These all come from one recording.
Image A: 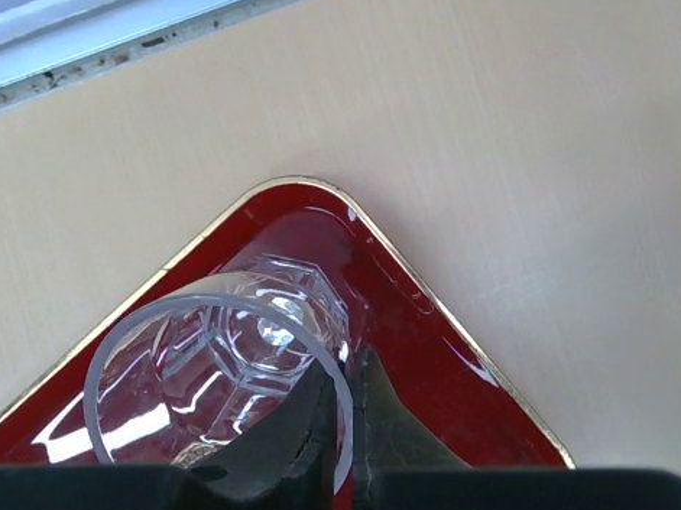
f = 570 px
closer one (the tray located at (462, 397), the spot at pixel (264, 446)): spot at pixel (264, 446)
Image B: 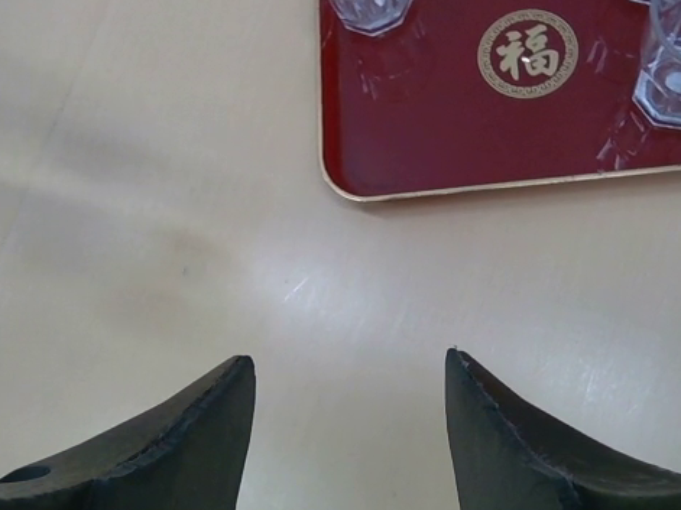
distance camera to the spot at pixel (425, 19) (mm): 347
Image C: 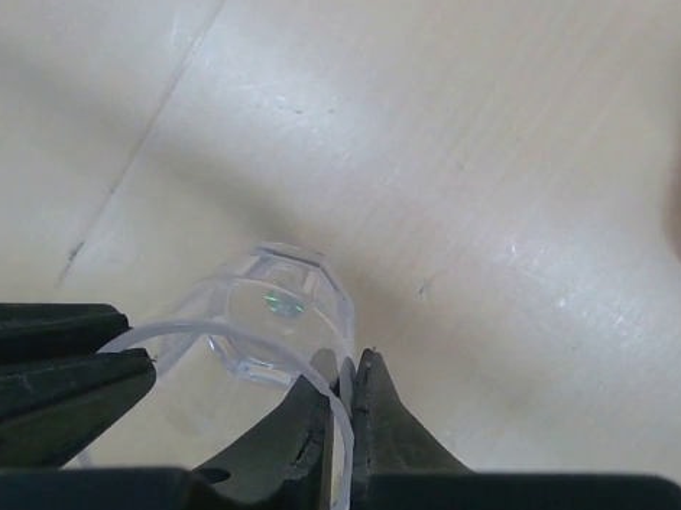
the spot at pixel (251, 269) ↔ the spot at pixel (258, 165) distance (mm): 45
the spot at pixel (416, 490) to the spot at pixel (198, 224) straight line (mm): 232
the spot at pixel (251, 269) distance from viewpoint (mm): 236
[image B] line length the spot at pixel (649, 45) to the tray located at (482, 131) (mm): 90
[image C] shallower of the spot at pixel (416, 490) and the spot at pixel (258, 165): spot at pixel (416, 490)
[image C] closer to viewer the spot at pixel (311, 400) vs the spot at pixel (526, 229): spot at pixel (311, 400)
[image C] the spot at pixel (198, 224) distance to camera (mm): 253
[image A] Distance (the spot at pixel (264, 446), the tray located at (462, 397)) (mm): 138
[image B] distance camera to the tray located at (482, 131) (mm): 321
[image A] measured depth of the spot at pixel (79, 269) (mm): 233
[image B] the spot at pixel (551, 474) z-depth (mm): 67
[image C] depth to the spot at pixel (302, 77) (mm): 242
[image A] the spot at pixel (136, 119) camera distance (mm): 234
